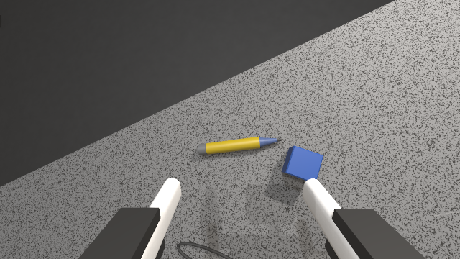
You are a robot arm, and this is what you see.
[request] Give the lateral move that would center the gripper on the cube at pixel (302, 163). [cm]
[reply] right: 8.0
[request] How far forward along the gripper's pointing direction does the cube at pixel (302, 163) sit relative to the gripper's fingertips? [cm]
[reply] 6.2
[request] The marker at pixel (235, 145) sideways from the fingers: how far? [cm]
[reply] left: 0.3
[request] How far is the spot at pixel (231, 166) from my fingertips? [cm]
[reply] 11.2
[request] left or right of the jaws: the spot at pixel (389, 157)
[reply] right
